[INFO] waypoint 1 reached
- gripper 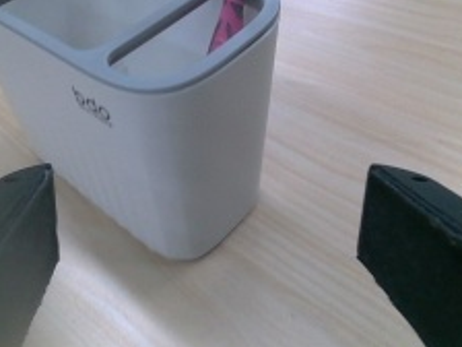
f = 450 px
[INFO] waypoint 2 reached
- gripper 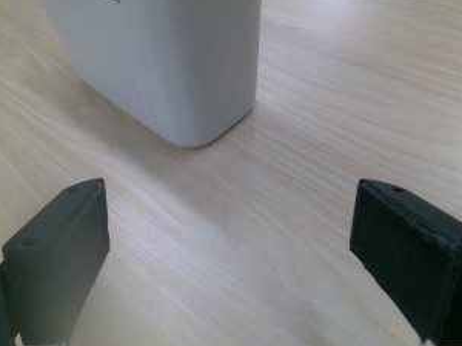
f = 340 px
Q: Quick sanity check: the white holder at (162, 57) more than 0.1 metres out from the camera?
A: Yes.
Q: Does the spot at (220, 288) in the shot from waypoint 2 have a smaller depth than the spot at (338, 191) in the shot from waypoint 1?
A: Yes.
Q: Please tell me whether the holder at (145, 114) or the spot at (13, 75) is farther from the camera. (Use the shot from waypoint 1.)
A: spot at (13, 75)
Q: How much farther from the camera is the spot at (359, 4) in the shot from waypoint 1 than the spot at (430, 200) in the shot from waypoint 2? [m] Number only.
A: 0.207
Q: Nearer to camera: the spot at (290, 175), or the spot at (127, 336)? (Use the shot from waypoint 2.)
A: spot at (127, 336)
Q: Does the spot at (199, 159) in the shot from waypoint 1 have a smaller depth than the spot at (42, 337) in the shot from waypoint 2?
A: No.
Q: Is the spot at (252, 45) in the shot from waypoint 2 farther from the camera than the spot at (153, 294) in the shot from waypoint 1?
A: No.
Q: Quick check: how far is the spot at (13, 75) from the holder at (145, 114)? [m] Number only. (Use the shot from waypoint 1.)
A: 0.097
